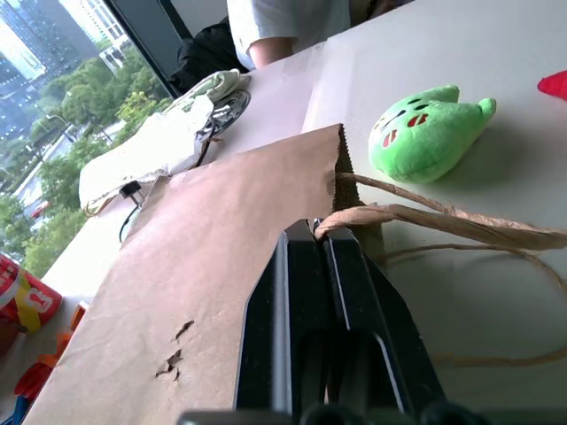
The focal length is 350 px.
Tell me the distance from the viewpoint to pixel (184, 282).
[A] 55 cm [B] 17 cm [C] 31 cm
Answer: B
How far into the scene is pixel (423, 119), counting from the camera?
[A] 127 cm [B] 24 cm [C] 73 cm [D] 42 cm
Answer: B
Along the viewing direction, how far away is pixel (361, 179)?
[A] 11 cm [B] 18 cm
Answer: B
